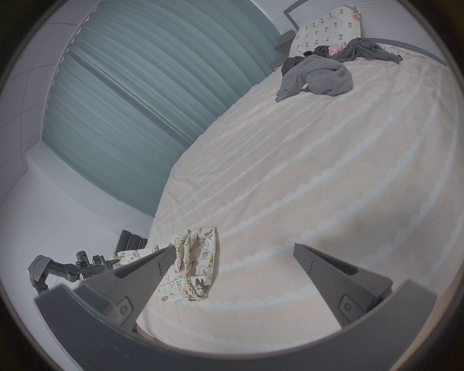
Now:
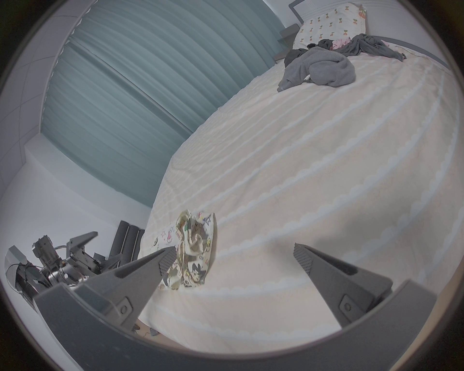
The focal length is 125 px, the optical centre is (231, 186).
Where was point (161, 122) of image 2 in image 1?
[162, 132]
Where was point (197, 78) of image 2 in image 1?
[196, 88]
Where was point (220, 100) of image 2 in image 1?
[219, 109]
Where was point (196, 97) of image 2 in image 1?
[195, 107]
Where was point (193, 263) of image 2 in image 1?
[197, 278]
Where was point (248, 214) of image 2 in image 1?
[249, 230]
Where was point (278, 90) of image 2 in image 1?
[276, 100]
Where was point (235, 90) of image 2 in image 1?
[234, 99]
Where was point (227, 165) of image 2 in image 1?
[228, 178]
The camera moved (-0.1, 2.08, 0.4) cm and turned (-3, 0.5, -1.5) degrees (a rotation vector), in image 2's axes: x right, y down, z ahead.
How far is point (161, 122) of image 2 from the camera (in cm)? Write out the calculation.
Same point in image 1: (162, 132)
Lens distortion: too large to triangulate
Depth ≈ 127.2 cm
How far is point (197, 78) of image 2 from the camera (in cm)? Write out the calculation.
Same point in image 1: (196, 88)
Lens distortion: too large to triangulate
Depth ≈ 104.4 cm
